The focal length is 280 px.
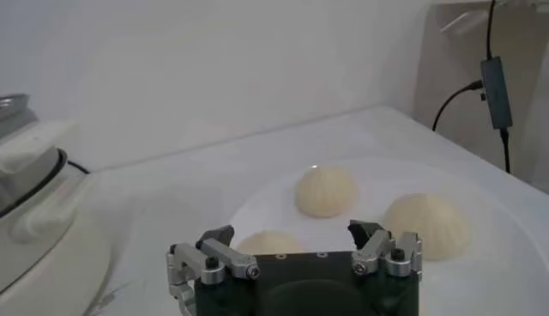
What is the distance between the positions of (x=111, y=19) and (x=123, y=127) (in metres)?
0.213

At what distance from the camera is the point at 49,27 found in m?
0.507

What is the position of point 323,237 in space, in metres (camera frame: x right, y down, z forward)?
(0.057, 0.090, 0.343)

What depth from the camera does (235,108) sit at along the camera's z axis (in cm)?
63.7

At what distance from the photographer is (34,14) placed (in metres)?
0.495

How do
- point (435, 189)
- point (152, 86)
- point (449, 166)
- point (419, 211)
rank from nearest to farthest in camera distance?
point (419, 211)
point (435, 189)
point (449, 166)
point (152, 86)

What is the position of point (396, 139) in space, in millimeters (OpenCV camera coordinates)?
(226, -45, 530)

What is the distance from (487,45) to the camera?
1.540ft

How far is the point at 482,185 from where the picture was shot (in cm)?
38.1

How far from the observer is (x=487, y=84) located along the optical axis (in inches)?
18.84

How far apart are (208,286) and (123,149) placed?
1.961 feet

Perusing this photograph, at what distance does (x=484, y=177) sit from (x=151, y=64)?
60.8 centimetres

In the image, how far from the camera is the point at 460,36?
638 millimetres

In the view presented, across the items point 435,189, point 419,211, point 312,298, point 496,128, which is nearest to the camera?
point 312,298

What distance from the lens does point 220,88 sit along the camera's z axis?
23.99 inches

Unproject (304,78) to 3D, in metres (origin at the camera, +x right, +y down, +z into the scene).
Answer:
(0.063, -0.189, 0.631)

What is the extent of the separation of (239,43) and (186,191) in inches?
12.27

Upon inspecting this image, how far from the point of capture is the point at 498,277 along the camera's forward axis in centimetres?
25.6

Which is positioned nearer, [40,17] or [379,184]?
[379,184]

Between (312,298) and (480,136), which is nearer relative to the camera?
(312,298)

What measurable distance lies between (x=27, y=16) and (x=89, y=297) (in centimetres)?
50.1

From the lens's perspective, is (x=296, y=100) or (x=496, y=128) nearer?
(x=496, y=128)

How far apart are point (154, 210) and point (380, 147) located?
0.411m
